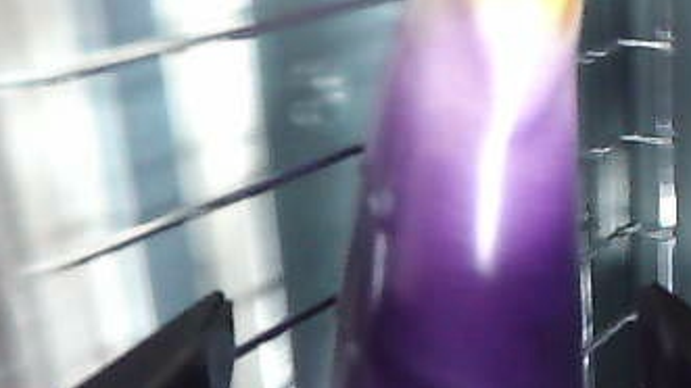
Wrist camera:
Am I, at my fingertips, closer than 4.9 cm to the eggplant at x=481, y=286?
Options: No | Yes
Yes
